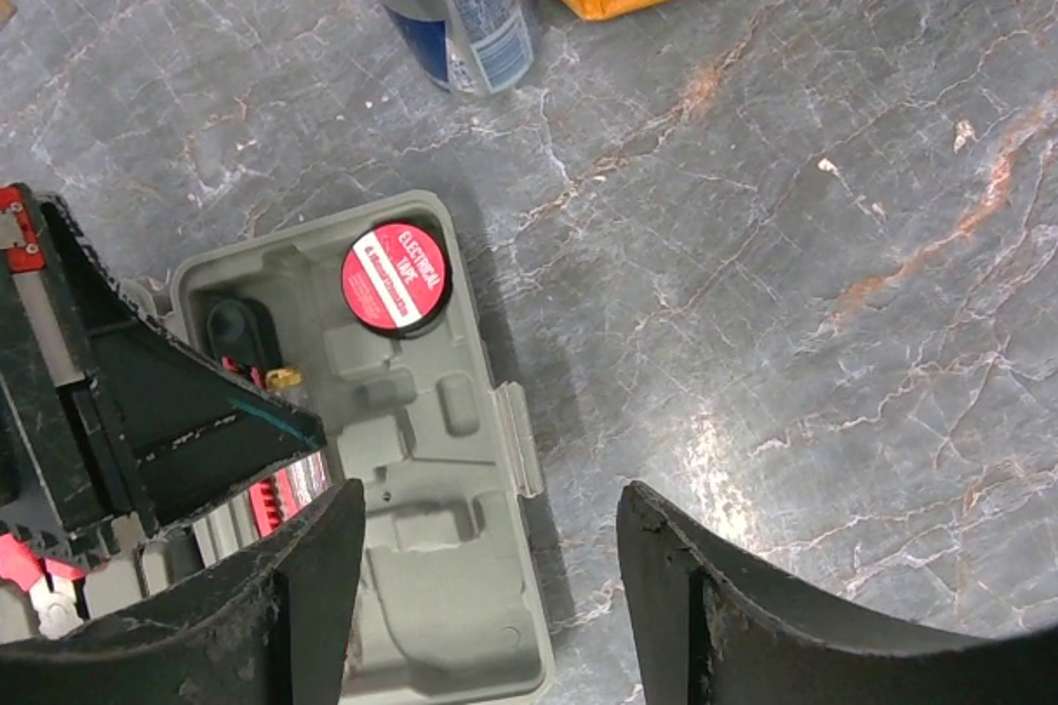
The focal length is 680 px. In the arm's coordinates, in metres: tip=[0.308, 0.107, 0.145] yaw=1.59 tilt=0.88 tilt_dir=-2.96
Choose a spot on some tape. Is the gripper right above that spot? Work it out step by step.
Tape: at (395, 279)
Going straight down, the gripper lands at: (552, 454)
Offset right in the picture ~ -0.058 m
Offset up in the picture ~ 0.071 m
Picture right, in the arm's axes = (cos(yaw), sin(yaw)) = (cos(1.59), sin(1.59)) = (-0.019, 1.000)
Picture up, in the arm's axes = (-sin(yaw), cos(yaw)) = (-1.000, -0.019)
Move = offset right * picture right + offset up * picture up = -0.058 * (-0.019, 1.000) + 0.071 * (-1.000, -0.019) = (-0.070, -0.059) m
Goal = tip + move = (0.308, 0.107) + (-0.070, -0.059) = (0.238, 0.048) m
Distance to move = sqrt((-0.070)**2 + (-0.059)**2) = 0.092 m
Lined up (within 0.02 m)? 0.092 >= 0.02, so no
